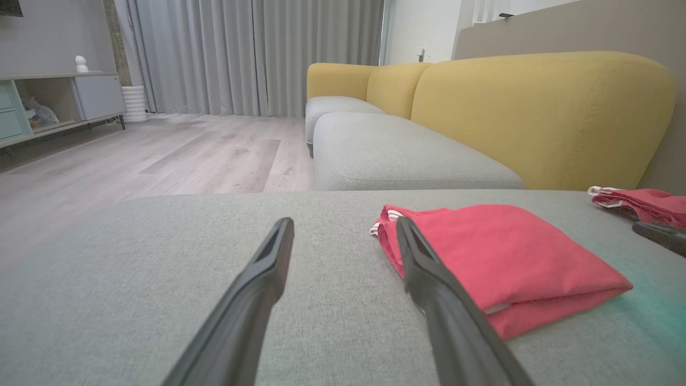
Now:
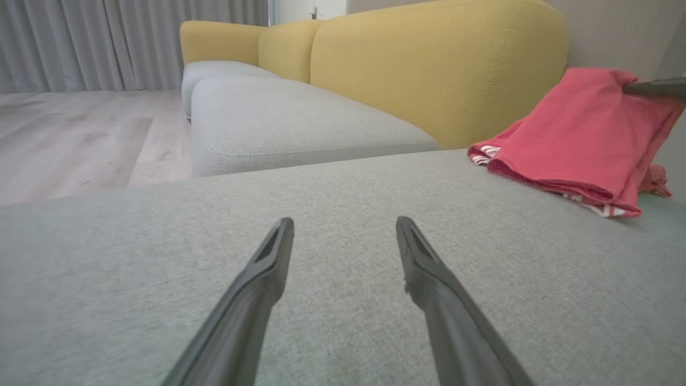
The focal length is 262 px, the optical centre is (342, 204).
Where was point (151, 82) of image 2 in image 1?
[280, 110]
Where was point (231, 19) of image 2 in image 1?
[348, 59]
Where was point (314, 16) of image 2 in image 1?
[421, 58]
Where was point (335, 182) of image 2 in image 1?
[422, 203]
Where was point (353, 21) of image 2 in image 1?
[457, 67]
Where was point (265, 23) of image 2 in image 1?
[375, 62]
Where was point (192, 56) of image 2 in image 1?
[314, 91]
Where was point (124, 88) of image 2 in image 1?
[259, 114]
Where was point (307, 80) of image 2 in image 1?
[408, 116]
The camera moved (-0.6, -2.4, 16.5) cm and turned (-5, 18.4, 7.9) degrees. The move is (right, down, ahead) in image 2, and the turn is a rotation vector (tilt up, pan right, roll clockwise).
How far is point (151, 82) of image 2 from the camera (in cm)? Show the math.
Same point in image 1: (280, 110)
Lens distortion: small
With the camera's turn undone = (280, 110) rotated by (5, -18.4, -7.9) degrees = (158, 84)
Shift in x = 158 − 151 = 7 px, too small to triangulate
Depth ≈ 270.1 cm
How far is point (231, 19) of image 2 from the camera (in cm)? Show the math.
Same point in image 1: (348, 59)
Lens distortion: small
With the camera's turn undone = (348, 59) rotated by (5, -18.4, -7.9) degrees = (235, 24)
Shift in y = 24 − 19 = 5 px, too small to triangulate
Depth ≈ 276.5 cm
